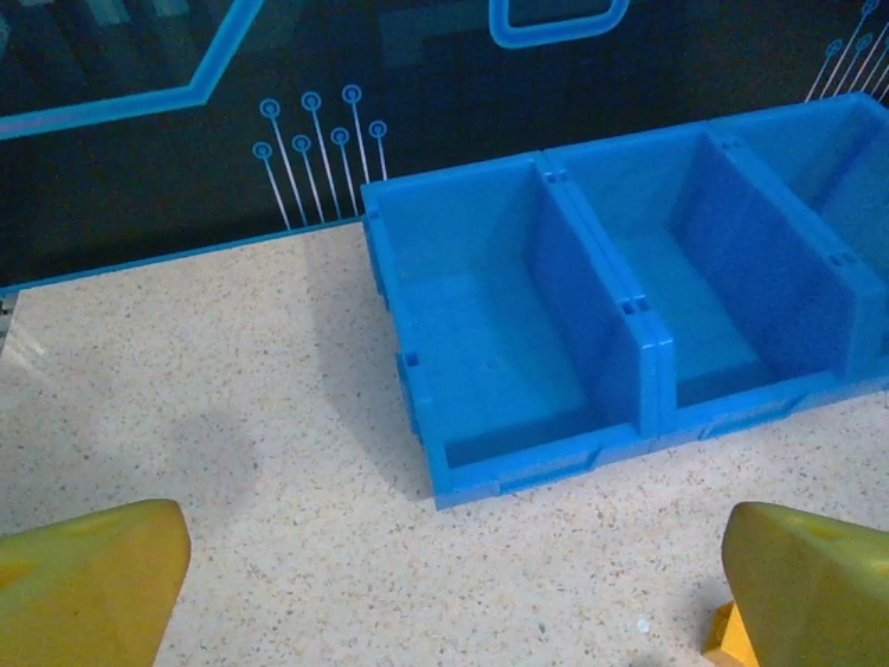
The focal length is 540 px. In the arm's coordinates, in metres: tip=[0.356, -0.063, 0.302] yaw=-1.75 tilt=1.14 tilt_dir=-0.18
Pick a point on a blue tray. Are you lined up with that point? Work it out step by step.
Blue tray: at (613, 299)
Where the gripper would land, going straight down: below the picture
Offset right in the picture ≈ 0.102 m
Offset up in the picture ≈ 0.204 m
Picture right, in the arm's axes = (cos(yaw), sin(yaw)) = (cos(-1.75), sin(-1.75)) = (-0.178, -0.984)
Picture up, in the arm's axes = (-sin(yaw), cos(yaw)) = (0.984, -0.178)
Move = offset right × picture right + offset up × picture up = 0.102 × (-0.178, -0.984) + 0.204 × (0.984, -0.178) = (0.183, -0.137) m
New position = tip + move = (0.356, -0.063) + (0.183, -0.137) = (0.539, -0.200) m
Distance to move = √(0.183² + (-0.137)²) = 0.229 m
Lined up (within 0.02 m)? 0.229 ≥ 0.02, so no
